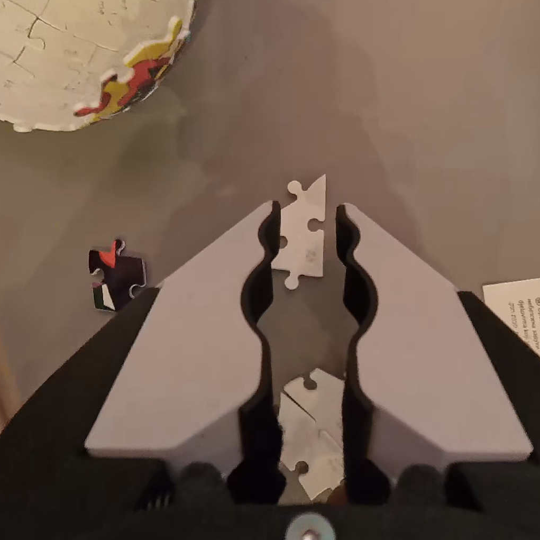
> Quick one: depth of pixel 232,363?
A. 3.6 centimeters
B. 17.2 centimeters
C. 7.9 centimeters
C
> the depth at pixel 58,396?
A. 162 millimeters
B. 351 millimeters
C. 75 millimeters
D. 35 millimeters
C
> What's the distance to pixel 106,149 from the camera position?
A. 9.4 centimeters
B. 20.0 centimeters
B
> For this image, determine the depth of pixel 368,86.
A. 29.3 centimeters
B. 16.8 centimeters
B
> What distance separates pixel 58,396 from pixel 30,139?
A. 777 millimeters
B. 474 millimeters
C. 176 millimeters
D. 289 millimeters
C
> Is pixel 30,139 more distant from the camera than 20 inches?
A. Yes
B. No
B
